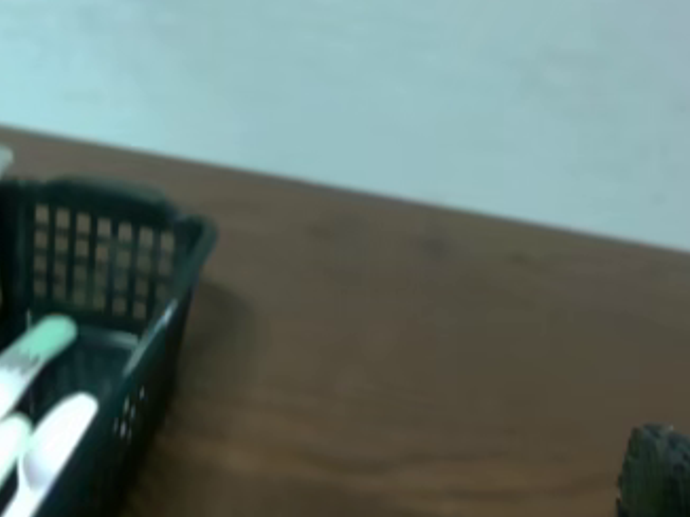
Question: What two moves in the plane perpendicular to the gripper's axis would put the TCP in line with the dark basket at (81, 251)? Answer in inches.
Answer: Left: 4.7 in; down: 4.0 in

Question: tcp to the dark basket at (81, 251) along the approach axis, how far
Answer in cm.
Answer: 26.4 cm

